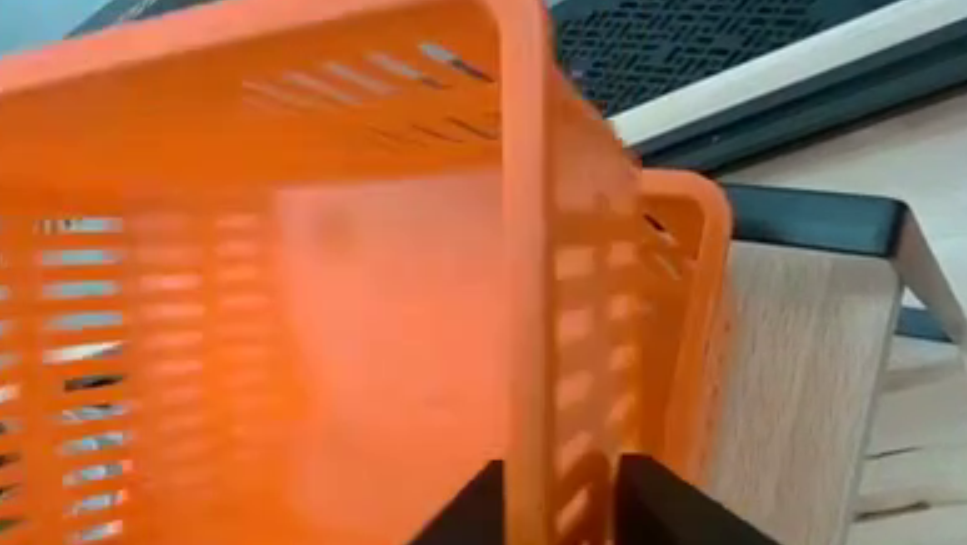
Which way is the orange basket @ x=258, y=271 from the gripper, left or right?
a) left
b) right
a) left
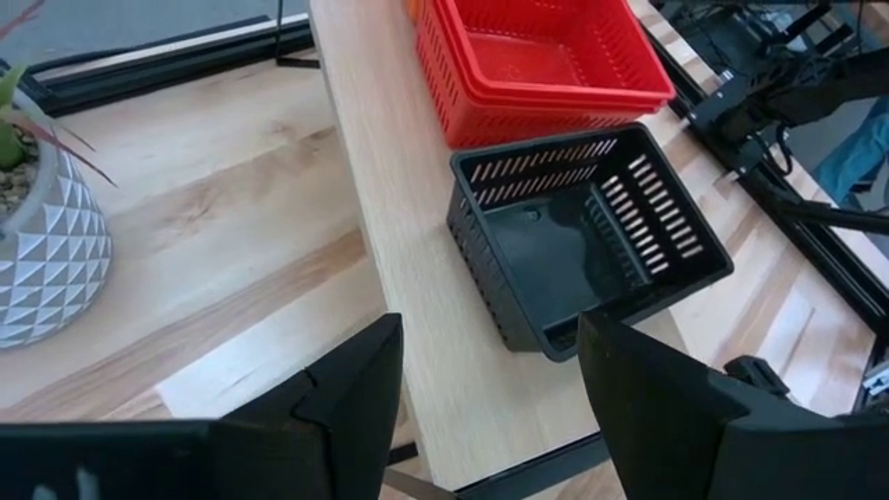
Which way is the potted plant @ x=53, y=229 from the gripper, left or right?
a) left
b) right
a) left
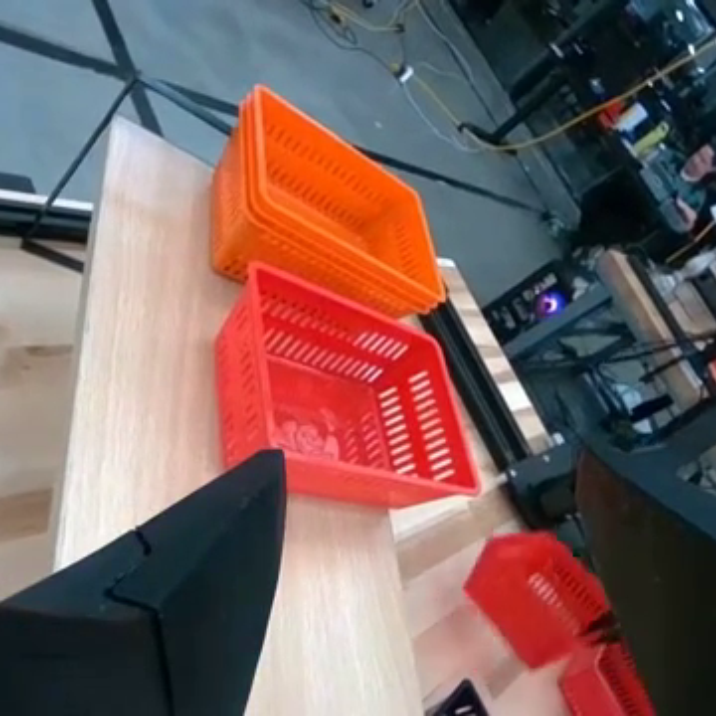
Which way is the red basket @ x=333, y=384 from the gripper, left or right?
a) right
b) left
b) left
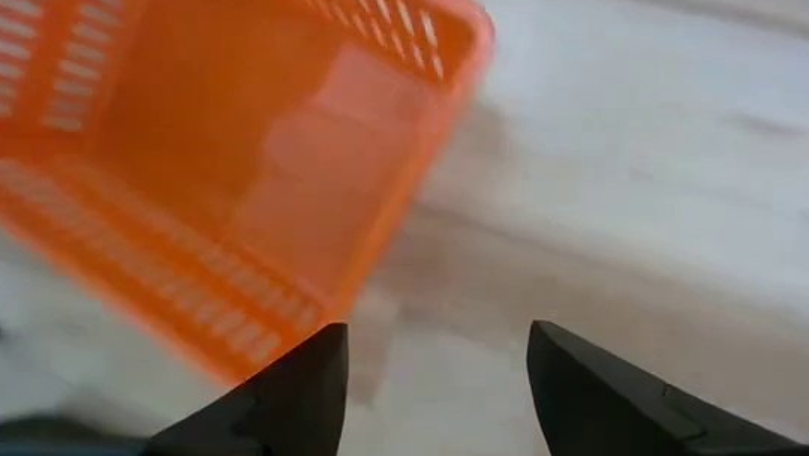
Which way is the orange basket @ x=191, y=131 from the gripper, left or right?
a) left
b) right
a) left
